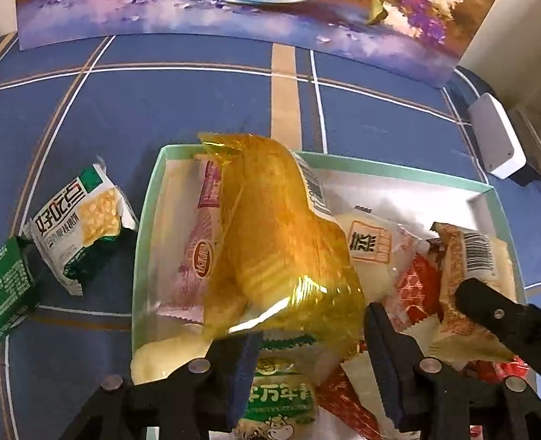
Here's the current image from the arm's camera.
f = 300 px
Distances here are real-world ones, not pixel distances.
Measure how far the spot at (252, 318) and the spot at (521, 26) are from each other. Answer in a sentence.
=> That's roughly 59.8 cm.
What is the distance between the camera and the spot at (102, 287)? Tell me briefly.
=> About 16.2 cm.
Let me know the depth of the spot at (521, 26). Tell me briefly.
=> About 28.6 cm.
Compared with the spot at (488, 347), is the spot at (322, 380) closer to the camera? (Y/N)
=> N
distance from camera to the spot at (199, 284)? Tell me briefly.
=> 14.2 cm, roughly.
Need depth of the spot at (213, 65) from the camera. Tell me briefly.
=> Around 26.3 cm.
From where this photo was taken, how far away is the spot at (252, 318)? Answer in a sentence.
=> The depth is 9.5 cm.
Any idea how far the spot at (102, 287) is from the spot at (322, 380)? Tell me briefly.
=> 14.6 cm
